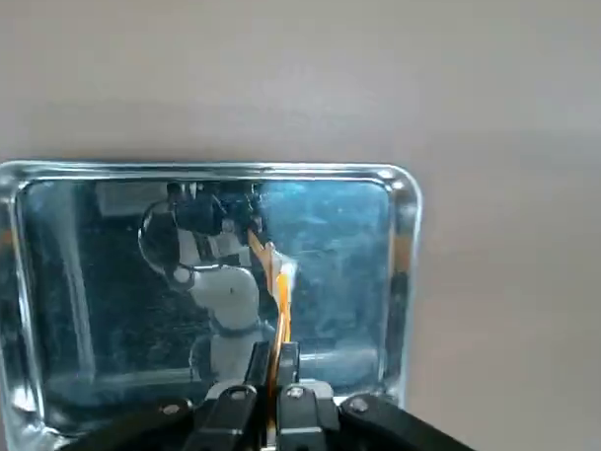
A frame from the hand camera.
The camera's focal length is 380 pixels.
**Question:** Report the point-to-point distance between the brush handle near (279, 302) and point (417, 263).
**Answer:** about 135 mm

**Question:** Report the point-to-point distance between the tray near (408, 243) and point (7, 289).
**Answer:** about 265 mm

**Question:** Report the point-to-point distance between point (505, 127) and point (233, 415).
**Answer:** about 275 mm

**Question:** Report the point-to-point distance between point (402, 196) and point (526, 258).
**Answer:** about 126 mm

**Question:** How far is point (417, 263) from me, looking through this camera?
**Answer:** about 288 mm

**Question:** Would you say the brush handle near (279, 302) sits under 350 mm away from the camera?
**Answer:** yes

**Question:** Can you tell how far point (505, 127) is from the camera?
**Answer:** about 278 mm

